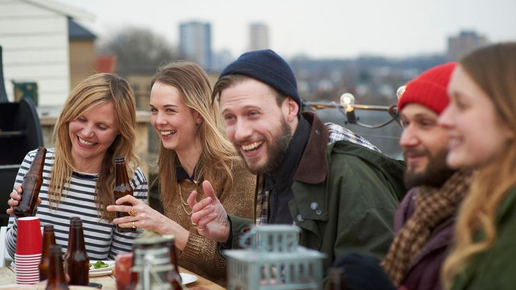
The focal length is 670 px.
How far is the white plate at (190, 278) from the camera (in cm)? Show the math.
Endpoints: (181, 278), (198, 278)
Physical size ≈ 7.7 cm
Size in the image = 198 - 181 = 17 px
Depth = focal length * physical size / size in the image = 670 * 7.7 / 17 = 303.5 cm
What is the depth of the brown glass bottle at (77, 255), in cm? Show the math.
Endpoints: (77, 217), (77, 285)
Physical size ≈ 28.7 cm
Size in the image = 285 - 217 = 68 px
Depth = focal length * physical size / size in the image = 670 * 28.7 / 68 = 282.8 cm
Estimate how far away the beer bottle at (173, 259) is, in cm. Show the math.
Endpoints: (166, 235), (182, 283)
Physical size ≈ 17.2 cm
Size in the image = sqrt((182 - 166)^2 + (283 - 235)^2) = 51 px
Depth = focal length * physical size / size in the image = 670 * 17.2 / 51 = 226.0 cm
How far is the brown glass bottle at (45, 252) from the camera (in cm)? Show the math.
Endpoints: (50, 224), (44, 280)
Physical size ≈ 23.1 cm
Size in the image = sqrt((50 - 44)^2 + (280 - 224)^2) = 56 px
Depth = focal length * physical size / size in the image = 670 * 23.1 / 56 = 276.4 cm
